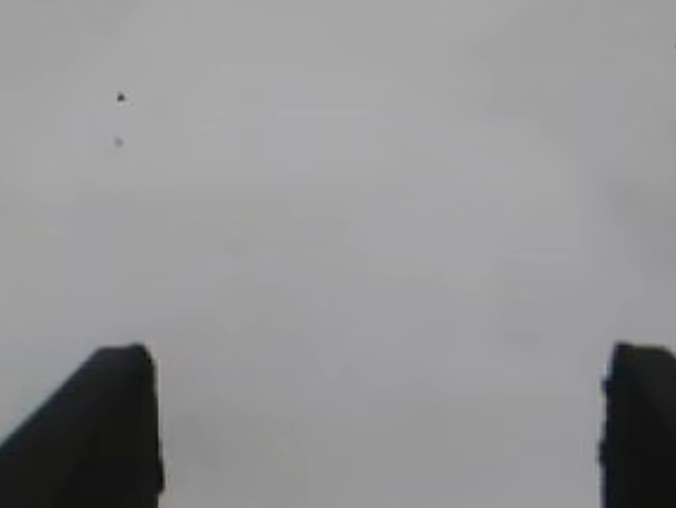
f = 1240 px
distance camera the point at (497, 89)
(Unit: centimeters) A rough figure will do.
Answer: About 42 centimeters.
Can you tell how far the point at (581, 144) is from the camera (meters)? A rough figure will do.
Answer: About 0.41 meters.
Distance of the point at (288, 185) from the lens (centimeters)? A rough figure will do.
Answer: About 40 centimeters.
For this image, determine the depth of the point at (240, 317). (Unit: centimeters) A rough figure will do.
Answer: About 38 centimeters.
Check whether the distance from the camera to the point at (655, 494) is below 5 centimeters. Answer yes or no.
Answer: No.
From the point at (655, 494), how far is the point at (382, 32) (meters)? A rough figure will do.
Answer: About 0.35 meters.
